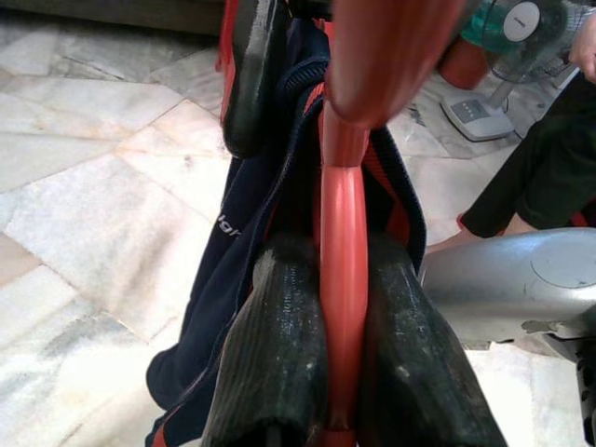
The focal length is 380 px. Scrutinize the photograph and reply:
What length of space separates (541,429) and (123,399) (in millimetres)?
1019

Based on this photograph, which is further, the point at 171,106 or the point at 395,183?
the point at 171,106

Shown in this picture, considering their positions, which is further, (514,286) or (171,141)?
(171,141)

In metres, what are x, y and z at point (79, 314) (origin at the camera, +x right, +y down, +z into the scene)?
(-0.475, 0.195, 0.795)

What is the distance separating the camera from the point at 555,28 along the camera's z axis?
1.124 metres

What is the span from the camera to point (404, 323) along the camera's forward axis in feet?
0.192

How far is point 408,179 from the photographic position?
0.259 feet

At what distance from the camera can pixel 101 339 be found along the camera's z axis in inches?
30.71

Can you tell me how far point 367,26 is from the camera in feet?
0.193

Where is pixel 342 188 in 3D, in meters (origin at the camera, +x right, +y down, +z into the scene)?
(0.007, -0.006, 0.066)

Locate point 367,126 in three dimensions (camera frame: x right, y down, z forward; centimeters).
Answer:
(1.1, -1.6, 6.3)

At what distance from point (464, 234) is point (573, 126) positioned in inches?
13.94

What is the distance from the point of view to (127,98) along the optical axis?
1151 mm

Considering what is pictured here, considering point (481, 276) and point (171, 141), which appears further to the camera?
point (171, 141)

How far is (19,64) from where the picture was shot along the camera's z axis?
1122mm

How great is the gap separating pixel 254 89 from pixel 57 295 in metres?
0.875

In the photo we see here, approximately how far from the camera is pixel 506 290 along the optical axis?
269mm

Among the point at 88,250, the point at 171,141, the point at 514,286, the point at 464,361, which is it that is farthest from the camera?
the point at 171,141

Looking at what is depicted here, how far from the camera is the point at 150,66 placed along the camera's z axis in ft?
4.094

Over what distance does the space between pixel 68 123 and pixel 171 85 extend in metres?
0.338

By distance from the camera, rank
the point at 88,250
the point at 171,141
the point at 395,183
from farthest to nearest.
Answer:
the point at 171,141 → the point at 88,250 → the point at 395,183

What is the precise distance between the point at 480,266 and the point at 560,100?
34.65 inches

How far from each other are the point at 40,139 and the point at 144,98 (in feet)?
1.037
